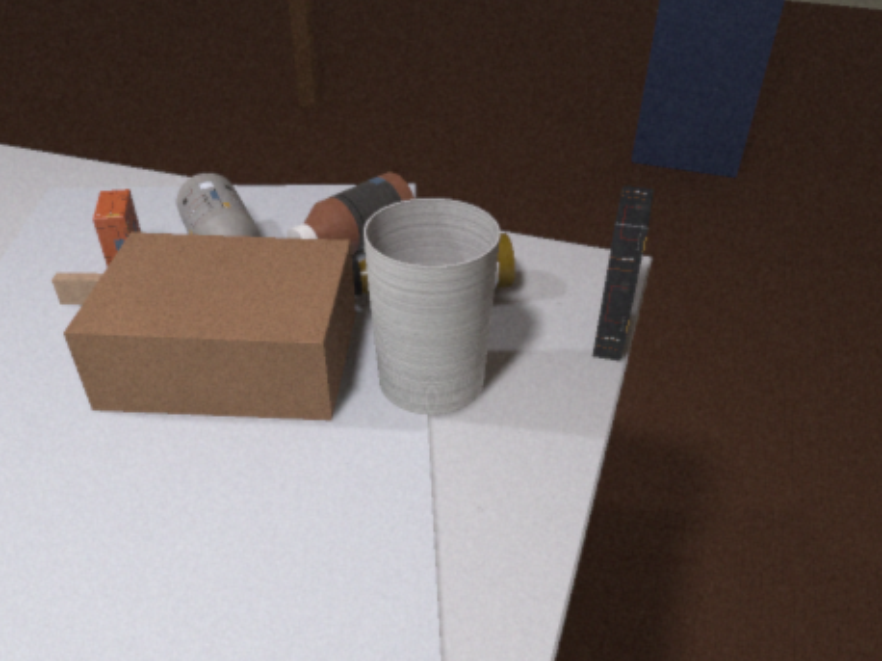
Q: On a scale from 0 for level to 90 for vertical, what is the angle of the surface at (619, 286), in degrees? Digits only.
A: 90
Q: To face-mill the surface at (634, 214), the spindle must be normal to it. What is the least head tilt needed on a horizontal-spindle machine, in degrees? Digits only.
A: 89
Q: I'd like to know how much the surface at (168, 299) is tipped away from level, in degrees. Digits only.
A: 0
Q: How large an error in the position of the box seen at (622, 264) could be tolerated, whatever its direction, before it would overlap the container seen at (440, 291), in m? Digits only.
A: 0.087
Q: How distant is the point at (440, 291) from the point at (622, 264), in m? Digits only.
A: 0.153
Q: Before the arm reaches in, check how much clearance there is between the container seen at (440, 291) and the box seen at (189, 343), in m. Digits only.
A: 0.026
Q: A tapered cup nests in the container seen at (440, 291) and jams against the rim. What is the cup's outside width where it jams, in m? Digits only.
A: 0.086
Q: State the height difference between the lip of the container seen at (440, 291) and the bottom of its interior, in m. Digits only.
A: 0.125
